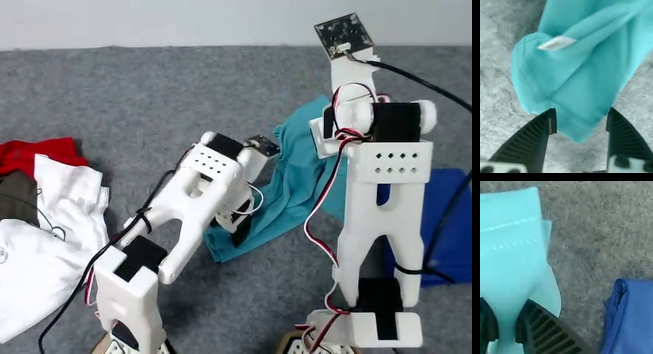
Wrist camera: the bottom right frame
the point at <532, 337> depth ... 0.108 metres
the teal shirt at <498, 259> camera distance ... 0.122 metres
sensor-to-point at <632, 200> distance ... 0.326 metres
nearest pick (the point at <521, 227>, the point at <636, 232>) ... The point at <521, 227>
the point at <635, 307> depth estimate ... 0.284 metres
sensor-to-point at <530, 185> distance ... 0.299 metres
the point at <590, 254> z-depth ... 0.316 metres
